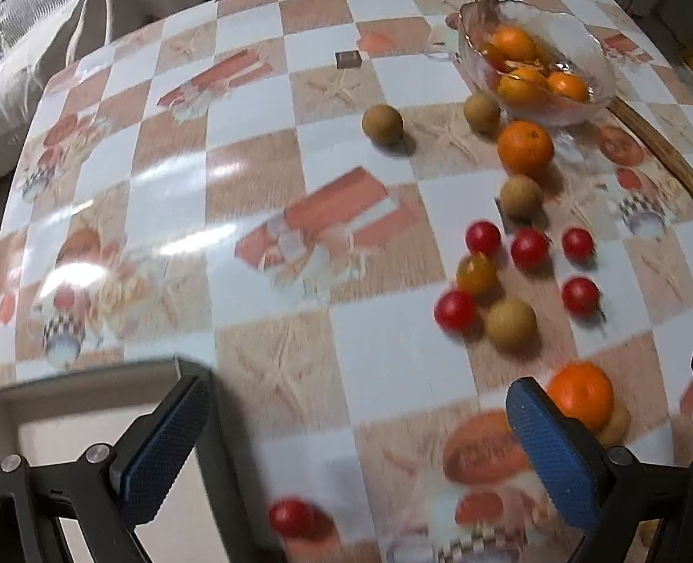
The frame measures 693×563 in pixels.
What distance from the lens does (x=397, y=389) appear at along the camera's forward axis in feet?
0.57

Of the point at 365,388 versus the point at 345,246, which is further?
the point at 345,246

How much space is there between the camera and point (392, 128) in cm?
20.2

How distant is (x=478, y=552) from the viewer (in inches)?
5.60

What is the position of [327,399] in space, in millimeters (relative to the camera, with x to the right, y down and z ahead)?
(-10, 60, 175)

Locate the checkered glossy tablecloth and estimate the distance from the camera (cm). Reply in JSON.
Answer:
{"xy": [260, 157], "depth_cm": 22.3}

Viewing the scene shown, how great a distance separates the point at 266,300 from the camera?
19.3 cm

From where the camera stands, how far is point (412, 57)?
0.805 feet

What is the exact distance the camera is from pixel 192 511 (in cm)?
15.6

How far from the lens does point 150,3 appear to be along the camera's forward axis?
0.55 meters

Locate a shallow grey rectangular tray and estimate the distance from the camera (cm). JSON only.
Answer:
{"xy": [80, 395], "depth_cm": 17.9}

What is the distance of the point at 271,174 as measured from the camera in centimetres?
21.7

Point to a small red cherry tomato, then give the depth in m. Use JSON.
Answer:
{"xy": [291, 518], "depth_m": 0.141}

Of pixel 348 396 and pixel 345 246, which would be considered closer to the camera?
pixel 348 396

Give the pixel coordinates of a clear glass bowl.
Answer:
[599, 67]

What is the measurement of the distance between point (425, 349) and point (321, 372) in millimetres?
55

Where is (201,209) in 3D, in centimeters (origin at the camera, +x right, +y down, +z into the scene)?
(-9.4, -4.6, 21.4)

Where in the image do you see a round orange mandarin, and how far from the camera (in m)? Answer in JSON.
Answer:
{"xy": [581, 392], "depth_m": 0.137}

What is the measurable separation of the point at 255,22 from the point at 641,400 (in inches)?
17.41

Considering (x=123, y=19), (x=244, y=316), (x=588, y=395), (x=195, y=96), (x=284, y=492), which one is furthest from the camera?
(x=123, y=19)

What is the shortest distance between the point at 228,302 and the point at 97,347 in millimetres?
103

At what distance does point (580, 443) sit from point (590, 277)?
155mm
